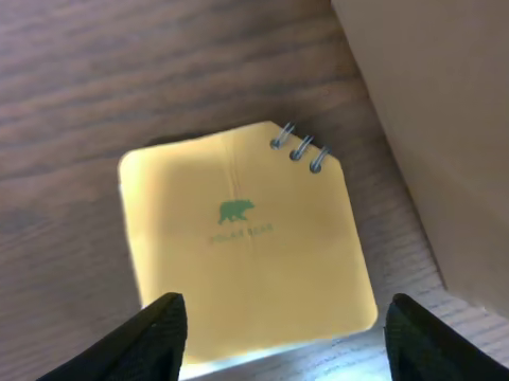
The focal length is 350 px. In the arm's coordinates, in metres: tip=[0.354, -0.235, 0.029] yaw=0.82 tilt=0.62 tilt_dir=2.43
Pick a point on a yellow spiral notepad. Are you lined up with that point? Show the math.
Yellow spiral notepad: pixel (249, 238)
Where the gripper would land, going straight down: (282, 299)
Error right in the picture ≈ -0.012 m
Error up in the picture ≈ 0.022 m
Picture right, in the arm's axes = (cos(yaw), sin(yaw)) = (cos(0.82), sin(0.82)) = (0.682, 0.731)
Picture up, in the arm's axes = (-sin(yaw), cos(yaw)) = (-0.731, 0.682)
Move = error right × picture right + error up × picture up = -0.012 × (0.682, 0.731) + 0.022 × (-0.731, 0.682) = (-0.024, 0.006) m
Goal = tip + move = (0.354, -0.235) + (-0.024, 0.006) = (0.330, -0.229) m
Length of the move = √((-0.024)² + 0.006²) = 0.025 m
Lined up (within 0.02 m)? 0.025 ≥ 0.02, so no
